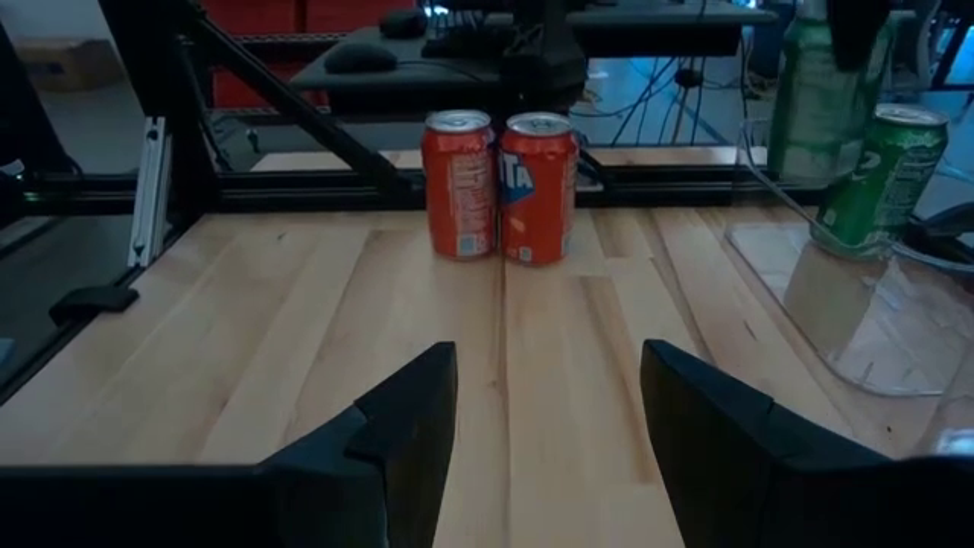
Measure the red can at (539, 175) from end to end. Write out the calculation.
True size ≈ 12.9 cm
Edge pixels: (539, 113), (539, 264)
Size in the image = 264 - 113 = 151 px
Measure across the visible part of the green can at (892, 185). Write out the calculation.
True size ≈ 5.8 cm
Edge pixels: (857, 167), (917, 199)
Size in the image = √((917 - 857)² + (199 - 167)²) = 68 px
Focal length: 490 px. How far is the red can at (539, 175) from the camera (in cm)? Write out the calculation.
Distance from the camera = focal length × true size / size in the image = 490 × 12.9 / 151 = 41.9 cm
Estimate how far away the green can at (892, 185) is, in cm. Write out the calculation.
Distance from the camera = focal length × true size / size in the image = 490 × 5.8 / 68 = 41.8 cm
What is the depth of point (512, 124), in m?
0.403
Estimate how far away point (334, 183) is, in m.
0.565
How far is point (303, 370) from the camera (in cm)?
34.5
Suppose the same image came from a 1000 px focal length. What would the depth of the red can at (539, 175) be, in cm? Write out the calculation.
Distance from the camera = focal length × true size / size in the image = 1000 × 12.9 / 151 = 85.4 cm
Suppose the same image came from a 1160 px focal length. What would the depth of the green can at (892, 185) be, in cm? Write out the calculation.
Distance from the camera = focal length × true size / size in the image = 1160 × 5.8 / 68 = 98.9 cm
